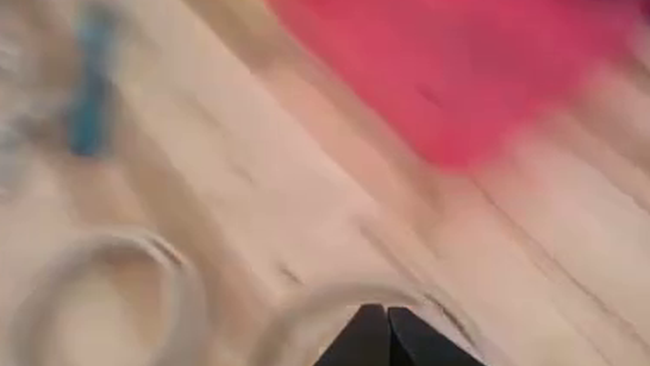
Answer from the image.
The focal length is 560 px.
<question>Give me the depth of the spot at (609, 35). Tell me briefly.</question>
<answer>Depth: 38.2 centimeters.</answer>
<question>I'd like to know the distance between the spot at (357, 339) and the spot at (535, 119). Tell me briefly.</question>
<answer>Around 31.4 centimeters.</answer>
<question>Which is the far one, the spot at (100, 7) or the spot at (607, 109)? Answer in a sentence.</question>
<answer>The spot at (100, 7) is farther.</answer>
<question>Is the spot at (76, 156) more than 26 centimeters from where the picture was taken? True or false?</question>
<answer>True.</answer>
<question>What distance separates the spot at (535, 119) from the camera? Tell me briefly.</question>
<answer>Maybe 36.5 centimeters.</answer>
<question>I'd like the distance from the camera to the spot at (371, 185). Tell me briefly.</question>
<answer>Maybe 36.6 centimeters.</answer>
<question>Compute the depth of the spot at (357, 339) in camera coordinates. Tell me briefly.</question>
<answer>Estimated at 8.6 centimeters.</answer>
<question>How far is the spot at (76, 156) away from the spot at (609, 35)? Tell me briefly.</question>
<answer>Looks like 38.6 centimeters.</answer>
